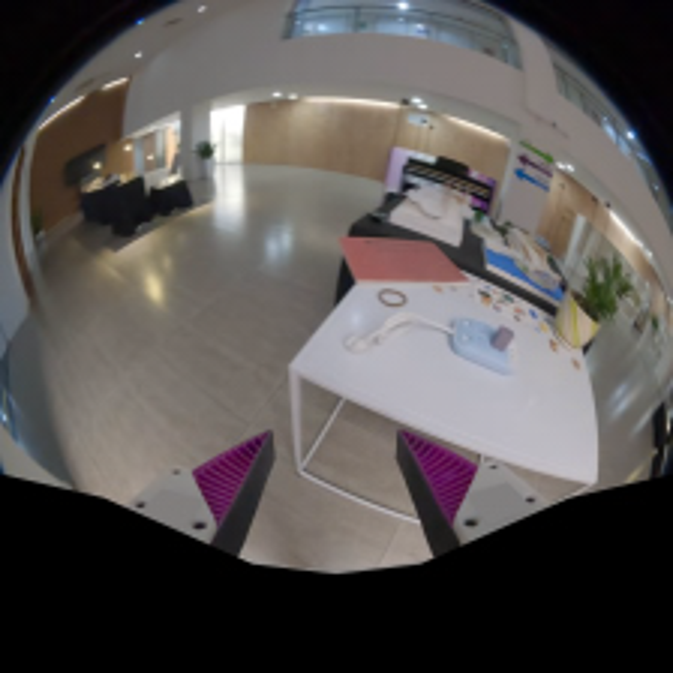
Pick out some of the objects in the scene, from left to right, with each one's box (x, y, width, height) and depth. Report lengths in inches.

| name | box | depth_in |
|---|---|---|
| black chair | [150, 180, 42, 36] | 105.3 |
| green potted plant | [195, 141, 21, 36] | 153.6 |
| red mat | [340, 237, 129, 45] | 29.8 |
| white cable | [346, 312, 108, 43] | 22.2 |
| white cloth | [391, 186, 81, 60] | 41.9 |
| light blue power strip | [451, 318, 63, 58] | 20.6 |
| blue folder | [484, 246, 81, 57] | 37.1 |

